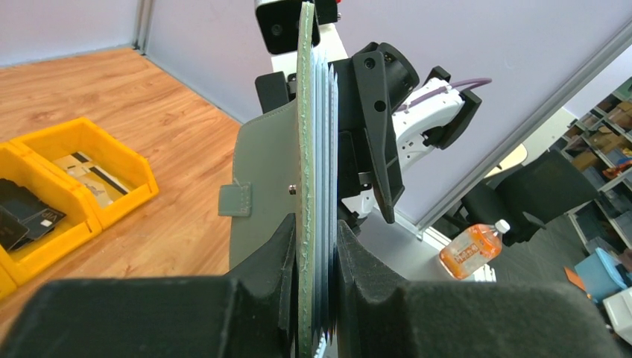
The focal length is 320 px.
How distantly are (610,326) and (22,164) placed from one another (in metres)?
4.151

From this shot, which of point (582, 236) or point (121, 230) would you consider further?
point (582, 236)

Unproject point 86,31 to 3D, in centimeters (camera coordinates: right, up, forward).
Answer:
(-58.8, 37.6, 79.3)

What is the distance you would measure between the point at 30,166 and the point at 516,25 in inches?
36.23

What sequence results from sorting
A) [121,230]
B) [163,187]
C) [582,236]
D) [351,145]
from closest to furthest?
[351,145], [121,230], [163,187], [582,236]

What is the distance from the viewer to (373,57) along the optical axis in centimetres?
21.6

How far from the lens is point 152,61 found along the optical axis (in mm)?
980

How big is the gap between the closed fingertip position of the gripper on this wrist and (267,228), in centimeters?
2.5

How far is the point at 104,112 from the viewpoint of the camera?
702 millimetres

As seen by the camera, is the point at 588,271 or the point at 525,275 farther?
the point at 588,271

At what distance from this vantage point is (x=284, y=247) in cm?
10.4

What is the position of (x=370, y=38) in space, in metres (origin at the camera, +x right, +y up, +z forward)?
(0.117, 0.350, 0.779)

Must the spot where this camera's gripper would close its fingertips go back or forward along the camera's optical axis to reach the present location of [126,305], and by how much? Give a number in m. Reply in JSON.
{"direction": "back", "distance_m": 0.117}

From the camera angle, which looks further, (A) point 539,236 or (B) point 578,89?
(A) point 539,236

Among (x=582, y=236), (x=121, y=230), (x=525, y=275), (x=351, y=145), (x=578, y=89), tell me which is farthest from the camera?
(x=582, y=236)

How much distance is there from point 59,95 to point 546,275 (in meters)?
3.817

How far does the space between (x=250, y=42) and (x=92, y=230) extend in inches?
24.54

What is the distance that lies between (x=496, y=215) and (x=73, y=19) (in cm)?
249.4

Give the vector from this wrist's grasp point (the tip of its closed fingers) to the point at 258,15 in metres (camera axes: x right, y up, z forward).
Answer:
(-0.043, 0.133, 0.071)

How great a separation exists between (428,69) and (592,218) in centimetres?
494.5

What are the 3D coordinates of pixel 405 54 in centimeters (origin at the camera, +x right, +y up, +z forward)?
(20.2, 30.6, 77.0)

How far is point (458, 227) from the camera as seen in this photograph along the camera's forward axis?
8.560 feet

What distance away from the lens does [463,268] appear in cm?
86.9

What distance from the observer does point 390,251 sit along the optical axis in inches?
33.58

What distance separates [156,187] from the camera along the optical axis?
0.591 meters

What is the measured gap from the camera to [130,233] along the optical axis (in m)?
0.547

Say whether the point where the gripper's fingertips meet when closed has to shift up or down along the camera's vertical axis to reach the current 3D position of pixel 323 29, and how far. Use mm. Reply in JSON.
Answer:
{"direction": "up", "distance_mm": 135}
